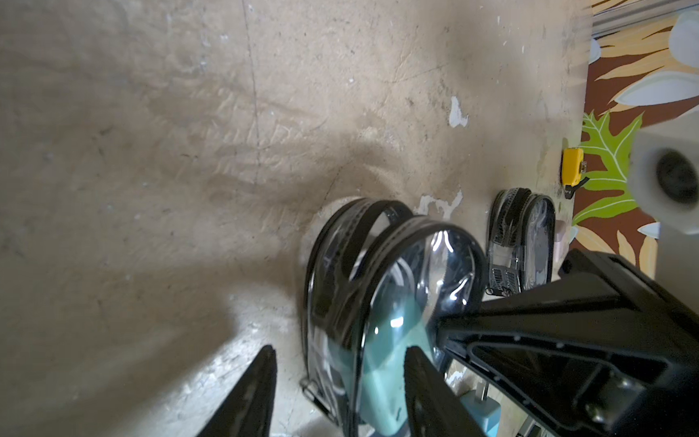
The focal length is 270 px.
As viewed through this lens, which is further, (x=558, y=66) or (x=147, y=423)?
(x=558, y=66)

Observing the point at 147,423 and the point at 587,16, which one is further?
the point at 587,16

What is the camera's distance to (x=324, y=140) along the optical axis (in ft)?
0.40

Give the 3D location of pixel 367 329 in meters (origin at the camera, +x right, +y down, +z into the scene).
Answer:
(0.006, 0.036, 0.097)

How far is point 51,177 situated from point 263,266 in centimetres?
6.5

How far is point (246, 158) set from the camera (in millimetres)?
98

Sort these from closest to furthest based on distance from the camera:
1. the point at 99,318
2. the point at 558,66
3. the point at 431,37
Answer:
the point at 99,318 → the point at 431,37 → the point at 558,66

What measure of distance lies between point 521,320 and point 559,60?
0.43 meters

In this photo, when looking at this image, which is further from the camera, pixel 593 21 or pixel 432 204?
pixel 593 21

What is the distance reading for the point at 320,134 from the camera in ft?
0.40

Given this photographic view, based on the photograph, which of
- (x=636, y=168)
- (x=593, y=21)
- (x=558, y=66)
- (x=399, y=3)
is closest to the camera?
(x=636, y=168)

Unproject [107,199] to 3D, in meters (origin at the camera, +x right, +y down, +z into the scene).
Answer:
(-0.068, -0.005, 0.073)

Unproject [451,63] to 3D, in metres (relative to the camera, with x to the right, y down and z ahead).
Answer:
(0.072, -0.103, 0.192)

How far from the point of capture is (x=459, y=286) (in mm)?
137

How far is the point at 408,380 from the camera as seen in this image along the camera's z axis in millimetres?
94

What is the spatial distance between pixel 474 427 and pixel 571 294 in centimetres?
10.3

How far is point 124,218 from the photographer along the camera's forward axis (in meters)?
0.08

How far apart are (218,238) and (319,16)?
9.6 cm

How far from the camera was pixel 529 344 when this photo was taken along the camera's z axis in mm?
123

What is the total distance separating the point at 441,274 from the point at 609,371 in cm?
7.3

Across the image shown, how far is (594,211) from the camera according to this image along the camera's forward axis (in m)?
0.61

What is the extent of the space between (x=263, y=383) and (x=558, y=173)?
1.764 feet

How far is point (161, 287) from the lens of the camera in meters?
0.09
